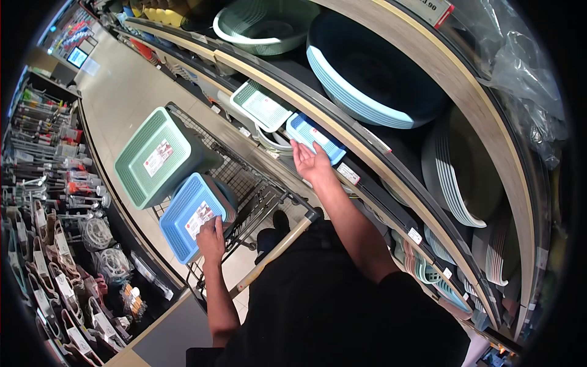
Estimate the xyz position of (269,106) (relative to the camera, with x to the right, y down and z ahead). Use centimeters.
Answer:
(-6.6, -31.3, 70.2)

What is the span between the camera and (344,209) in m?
0.40

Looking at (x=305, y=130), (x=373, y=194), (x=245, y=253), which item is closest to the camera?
(x=305, y=130)

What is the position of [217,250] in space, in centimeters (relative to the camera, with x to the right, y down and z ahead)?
(-18.5, 17.6, 46.6)

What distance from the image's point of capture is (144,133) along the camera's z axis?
1.695 ft

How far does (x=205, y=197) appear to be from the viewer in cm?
60.1

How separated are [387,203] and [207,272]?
68.4cm

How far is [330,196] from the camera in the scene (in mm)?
424

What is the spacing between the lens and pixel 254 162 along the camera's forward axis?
143.2 centimetres

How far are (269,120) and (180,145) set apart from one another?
0.34 m

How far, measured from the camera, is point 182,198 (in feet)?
1.95

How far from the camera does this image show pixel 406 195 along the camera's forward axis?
1.246 feet

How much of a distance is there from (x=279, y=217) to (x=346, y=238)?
3.304ft

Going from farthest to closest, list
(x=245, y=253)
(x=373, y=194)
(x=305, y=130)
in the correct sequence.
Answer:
(x=245, y=253) > (x=373, y=194) > (x=305, y=130)

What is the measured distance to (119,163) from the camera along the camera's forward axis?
495 mm

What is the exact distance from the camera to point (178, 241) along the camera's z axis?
587mm

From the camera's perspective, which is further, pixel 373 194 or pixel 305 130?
pixel 373 194

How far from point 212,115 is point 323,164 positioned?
52.05 inches

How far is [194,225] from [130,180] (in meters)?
0.32

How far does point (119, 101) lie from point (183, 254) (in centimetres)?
232.8

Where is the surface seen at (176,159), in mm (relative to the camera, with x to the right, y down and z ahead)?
(-364, -86, 550)
